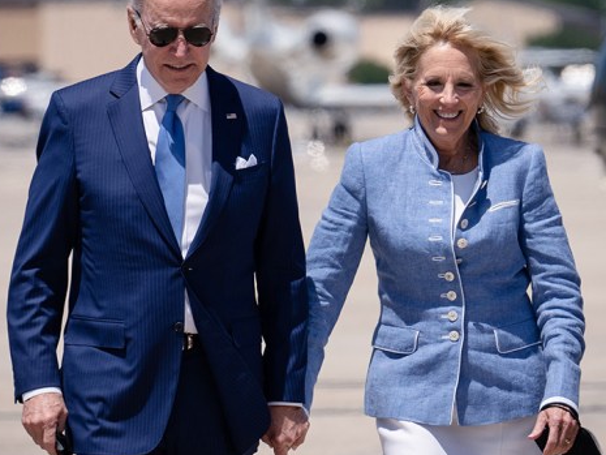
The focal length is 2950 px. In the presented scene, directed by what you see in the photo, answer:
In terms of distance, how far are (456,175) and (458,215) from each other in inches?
7.6

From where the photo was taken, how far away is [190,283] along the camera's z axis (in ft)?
22.5

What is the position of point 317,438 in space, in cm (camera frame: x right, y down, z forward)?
(7, 101, 1407)

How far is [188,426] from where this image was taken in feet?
22.6

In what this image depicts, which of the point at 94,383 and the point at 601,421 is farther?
the point at 601,421

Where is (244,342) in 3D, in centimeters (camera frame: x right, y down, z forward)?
(-14, 27, 700)

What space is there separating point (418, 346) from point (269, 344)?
1.36ft

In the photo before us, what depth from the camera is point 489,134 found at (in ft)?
25.2

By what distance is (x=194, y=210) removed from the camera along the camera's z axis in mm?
6973

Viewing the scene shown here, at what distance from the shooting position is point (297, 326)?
7216mm

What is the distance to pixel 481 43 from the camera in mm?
7432

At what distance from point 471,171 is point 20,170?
202 ft

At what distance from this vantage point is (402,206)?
24.5ft

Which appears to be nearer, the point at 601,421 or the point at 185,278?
the point at 185,278

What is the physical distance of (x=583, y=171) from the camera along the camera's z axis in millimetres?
61841

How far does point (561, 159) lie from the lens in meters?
71.9

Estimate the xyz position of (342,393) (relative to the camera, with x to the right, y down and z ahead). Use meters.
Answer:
(0.21, 0.91, 16.19)

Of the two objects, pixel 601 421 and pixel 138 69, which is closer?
pixel 138 69

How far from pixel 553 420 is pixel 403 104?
1225mm

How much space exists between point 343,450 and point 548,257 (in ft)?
20.9

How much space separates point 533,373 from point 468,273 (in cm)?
30
